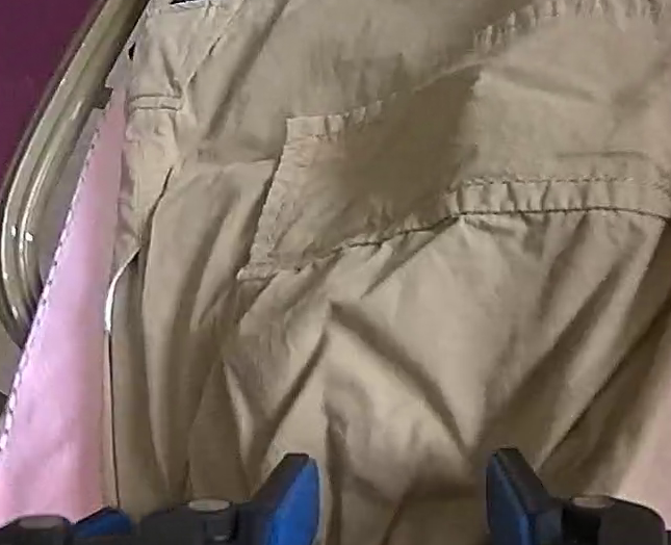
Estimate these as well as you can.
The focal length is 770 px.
Q: Depth of the surface at (535,80) minus depth of the surface at (447,522)?
A: 4.8 centimetres.
Q: Tell me the distance from the viewpoint to the surface at (264,399).
A: 15.9 centimetres.
Q: The surface at (634,94) is how far from the camera?
A: 17.7 centimetres.
